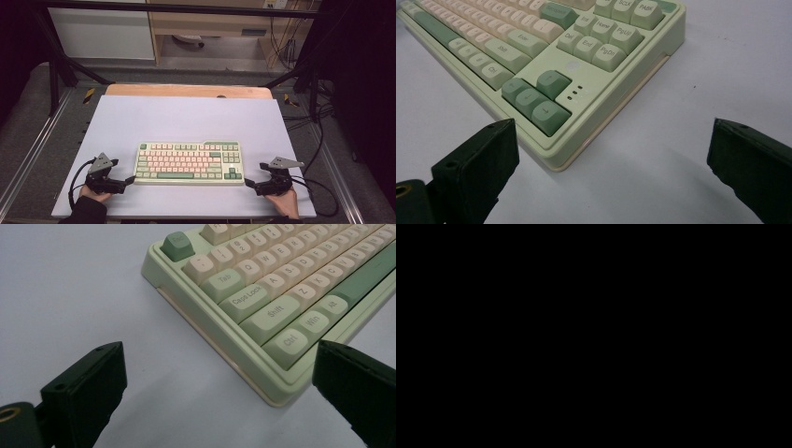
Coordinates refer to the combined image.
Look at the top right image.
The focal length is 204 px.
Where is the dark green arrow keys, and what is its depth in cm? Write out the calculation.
Position in the image: (536, 95)
Endpoints: (524, 114), (559, 74)
Apparent span = √((559 − 524)² + (114 − 74)²) = 53 px
True span ≈ 3.4 cm
Distance = focal length × true span / apparent span = 204 × 3.4 / 53 = 13.1 cm
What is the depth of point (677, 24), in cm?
15.1
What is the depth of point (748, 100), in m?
0.13
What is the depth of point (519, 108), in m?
0.13
